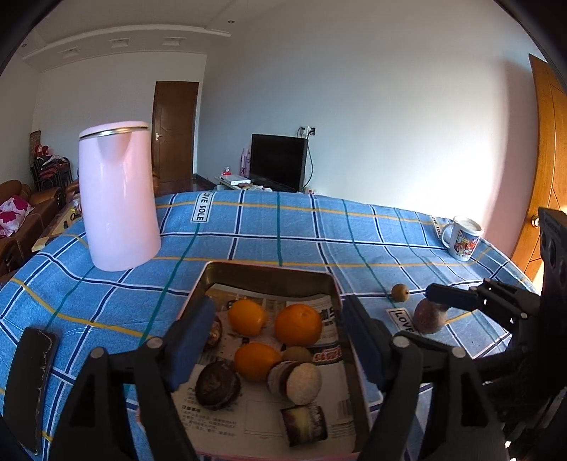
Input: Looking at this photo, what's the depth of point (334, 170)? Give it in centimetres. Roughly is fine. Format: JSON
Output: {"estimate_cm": 157}
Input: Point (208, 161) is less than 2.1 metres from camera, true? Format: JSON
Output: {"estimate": false}
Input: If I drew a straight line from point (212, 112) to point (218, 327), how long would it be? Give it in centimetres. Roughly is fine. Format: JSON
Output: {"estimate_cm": 384}
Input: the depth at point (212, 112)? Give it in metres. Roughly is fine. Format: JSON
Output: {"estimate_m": 3.09}
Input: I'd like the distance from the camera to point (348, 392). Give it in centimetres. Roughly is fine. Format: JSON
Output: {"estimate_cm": 15}
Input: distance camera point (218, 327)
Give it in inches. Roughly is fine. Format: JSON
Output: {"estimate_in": 7}
